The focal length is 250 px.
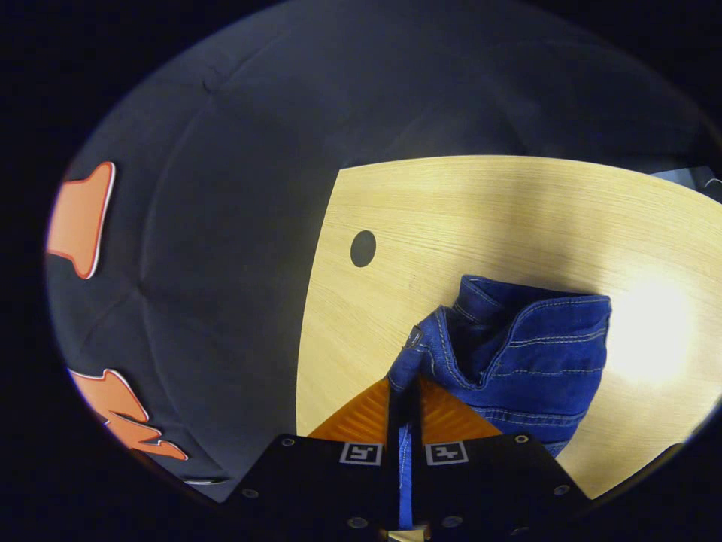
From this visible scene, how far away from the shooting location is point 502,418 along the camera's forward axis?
0.391 ft

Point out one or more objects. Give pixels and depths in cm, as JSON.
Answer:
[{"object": "jeans", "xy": [524, 354], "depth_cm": 12.5}]

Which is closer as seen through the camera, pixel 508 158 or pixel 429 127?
pixel 508 158

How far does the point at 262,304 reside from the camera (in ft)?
1.300

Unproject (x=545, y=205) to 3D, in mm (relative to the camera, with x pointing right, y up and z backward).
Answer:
(155, 67, -154)

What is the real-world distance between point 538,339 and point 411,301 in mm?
150

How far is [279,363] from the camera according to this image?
45.1 centimetres

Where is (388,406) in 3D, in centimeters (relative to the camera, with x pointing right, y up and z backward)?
(1.0, -7.2, -9.5)

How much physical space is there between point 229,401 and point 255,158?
0.503 m

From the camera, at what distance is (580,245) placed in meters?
0.128

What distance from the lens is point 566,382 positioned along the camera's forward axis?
0.327 feet

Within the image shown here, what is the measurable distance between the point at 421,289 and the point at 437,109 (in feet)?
1.371

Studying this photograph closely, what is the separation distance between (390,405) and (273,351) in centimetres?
40.3

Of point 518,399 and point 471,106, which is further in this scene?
point 471,106

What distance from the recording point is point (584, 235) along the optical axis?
4.95 inches

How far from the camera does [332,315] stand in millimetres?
376

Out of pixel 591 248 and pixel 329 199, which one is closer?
pixel 591 248

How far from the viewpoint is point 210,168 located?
266 millimetres
